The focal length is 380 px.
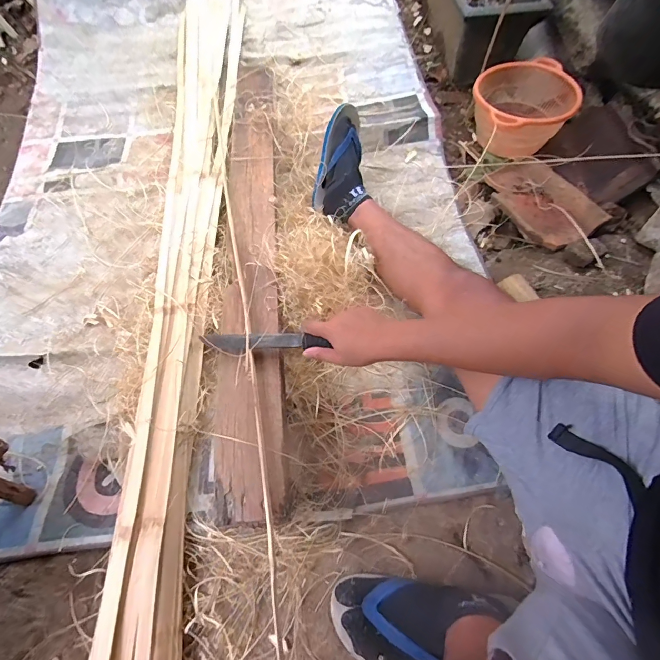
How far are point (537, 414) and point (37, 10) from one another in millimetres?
1785

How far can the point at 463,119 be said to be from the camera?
110.7 cm

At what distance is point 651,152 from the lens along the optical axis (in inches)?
32.48

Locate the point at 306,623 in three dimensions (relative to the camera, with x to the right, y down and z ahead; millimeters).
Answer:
(-34, 429, 559)

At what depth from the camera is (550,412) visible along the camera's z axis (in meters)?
0.490

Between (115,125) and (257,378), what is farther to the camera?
(115,125)

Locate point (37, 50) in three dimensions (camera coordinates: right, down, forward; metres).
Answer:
(-0.946, -0.904, 1.238)

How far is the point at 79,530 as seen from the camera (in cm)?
63.7

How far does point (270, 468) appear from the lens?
21.72 inches

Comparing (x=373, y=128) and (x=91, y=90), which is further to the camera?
(x=91, y=90)

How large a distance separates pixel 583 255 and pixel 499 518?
0.570m

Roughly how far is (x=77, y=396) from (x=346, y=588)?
0.631 meters

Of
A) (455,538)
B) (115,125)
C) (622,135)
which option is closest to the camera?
(455,538)

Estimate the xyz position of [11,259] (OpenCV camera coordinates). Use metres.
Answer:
(-0.786, -0.173, 0.945)

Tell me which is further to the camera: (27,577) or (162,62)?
(162,62)

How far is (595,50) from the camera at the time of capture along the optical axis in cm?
90.6

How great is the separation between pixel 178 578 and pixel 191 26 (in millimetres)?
1554

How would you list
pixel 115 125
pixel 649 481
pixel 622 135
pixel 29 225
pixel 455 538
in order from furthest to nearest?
1. pixel 115 125
2. pixel 29 225
3. pixel 622 135
4. pixel 455 538
5. pixel 649 481

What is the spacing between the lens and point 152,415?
665mm

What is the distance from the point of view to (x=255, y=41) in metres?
1.272

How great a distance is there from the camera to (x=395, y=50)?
1204mm

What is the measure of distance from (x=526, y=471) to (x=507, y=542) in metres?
0.183

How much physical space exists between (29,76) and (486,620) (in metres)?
1.798
